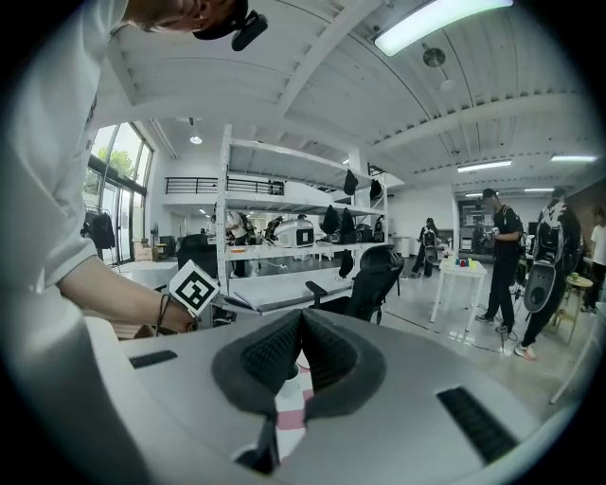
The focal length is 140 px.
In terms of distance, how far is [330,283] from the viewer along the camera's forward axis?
1.44m

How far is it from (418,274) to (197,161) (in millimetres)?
9185

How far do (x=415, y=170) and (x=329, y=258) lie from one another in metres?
3.54

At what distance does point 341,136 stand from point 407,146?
1.45m

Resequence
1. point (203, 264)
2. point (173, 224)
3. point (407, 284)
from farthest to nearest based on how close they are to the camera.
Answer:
point (173, 224) → point (407, 284) → point (203, 264)

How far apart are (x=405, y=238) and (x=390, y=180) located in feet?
6.33

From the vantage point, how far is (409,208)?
160.89 inches

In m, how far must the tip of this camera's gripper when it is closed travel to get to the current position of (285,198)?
1.06

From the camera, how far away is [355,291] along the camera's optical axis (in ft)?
2.62

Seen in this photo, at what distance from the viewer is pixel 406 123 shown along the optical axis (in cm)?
157.1

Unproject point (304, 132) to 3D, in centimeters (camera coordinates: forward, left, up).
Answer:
(176.3, -1.6, 154.5)

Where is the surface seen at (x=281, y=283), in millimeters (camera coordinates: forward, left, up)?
(1387, 217, -441)

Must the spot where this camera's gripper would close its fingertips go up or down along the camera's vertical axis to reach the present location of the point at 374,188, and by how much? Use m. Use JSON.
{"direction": "up", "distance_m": 0.662}

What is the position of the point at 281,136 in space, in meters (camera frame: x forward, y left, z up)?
(5.353, 0.933, 4.453)

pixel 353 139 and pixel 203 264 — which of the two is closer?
pixel 203 264

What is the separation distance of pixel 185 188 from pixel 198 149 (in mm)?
1907

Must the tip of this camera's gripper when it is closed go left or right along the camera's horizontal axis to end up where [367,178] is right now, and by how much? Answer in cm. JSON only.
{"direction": "right", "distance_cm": 78.4}

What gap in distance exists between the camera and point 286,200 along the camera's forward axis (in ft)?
3.58

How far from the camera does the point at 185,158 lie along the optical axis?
4.88m

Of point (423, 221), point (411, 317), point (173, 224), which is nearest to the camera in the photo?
point (411, 317)

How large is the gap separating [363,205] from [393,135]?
1.42m

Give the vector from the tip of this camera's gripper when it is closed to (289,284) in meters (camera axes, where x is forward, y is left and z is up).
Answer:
(1.252, 0.131, -0.387)

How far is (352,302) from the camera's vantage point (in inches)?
33.30

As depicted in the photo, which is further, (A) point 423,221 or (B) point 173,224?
(B) point 173,224

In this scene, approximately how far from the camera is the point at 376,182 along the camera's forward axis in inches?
60.17

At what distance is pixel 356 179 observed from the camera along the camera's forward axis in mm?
1324
